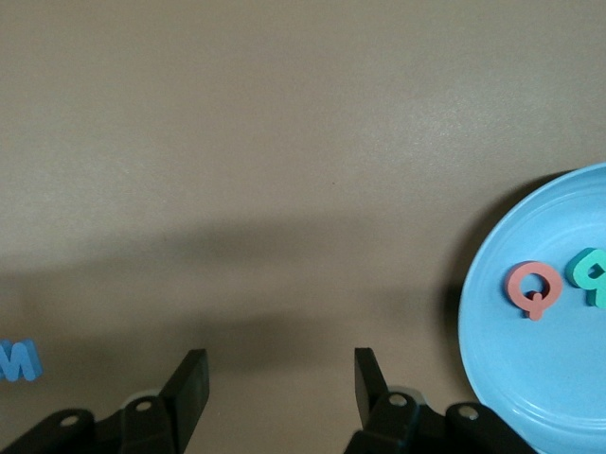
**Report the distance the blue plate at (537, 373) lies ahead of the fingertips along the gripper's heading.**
75 mm

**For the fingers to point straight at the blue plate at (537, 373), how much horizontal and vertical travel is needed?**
169 mm right, 48 mm down

